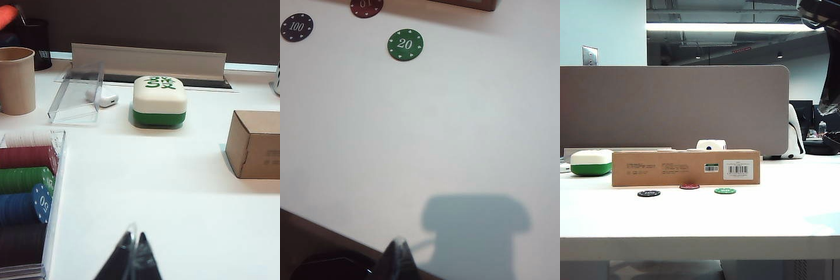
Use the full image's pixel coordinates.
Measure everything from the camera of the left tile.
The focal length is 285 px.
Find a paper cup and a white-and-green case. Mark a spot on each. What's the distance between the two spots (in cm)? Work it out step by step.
Paper cup: pixel (9, 80), depth ≈ 43.5 cm
White-and-green case: pixel (159, 100), depth ≈ 43.6 cm
Offset across the image ≈ 22.8 cm
Depth offset = 43.6 − 43.5 = 0.1 cm
Straight-line distance = √(offset across the image² + depth offset²) = √(22.8² + 0.1²) = 22.8 cm
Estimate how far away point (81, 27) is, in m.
0.69
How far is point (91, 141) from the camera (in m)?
0.42
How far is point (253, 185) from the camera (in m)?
0.36
